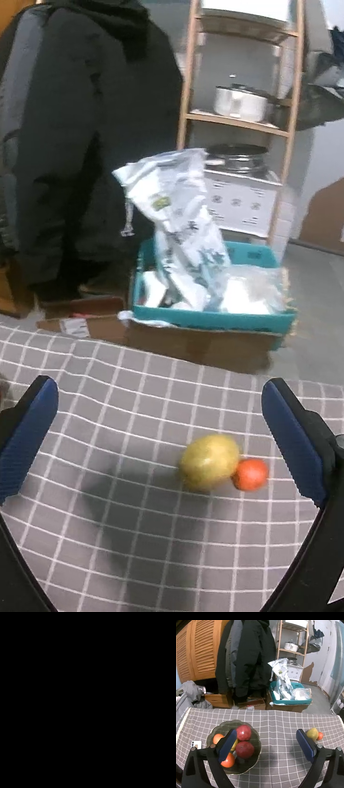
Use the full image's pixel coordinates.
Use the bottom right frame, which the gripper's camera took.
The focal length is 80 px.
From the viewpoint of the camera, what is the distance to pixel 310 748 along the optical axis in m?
0.060

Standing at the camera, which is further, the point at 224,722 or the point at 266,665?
the point at 266,665

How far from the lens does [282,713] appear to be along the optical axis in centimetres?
42.4

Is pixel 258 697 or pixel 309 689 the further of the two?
pixel 258 697

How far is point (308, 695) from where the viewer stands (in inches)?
22.38

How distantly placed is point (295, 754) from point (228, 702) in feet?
2.705

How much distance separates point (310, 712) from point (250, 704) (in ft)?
2.727

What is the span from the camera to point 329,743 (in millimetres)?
285

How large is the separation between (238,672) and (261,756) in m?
0.514

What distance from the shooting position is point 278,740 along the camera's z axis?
310 mm

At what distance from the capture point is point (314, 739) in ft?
0.898

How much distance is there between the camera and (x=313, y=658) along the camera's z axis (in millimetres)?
1201

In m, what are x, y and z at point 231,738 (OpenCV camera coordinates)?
(-0.037, 0.044, 0.092)

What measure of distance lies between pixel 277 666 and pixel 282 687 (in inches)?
6.96

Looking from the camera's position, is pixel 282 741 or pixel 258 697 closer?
pixel 282 741

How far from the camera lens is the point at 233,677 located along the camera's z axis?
21.91 inches

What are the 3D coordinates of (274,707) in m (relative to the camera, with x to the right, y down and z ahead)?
(0.115, 0.029, 0.605)
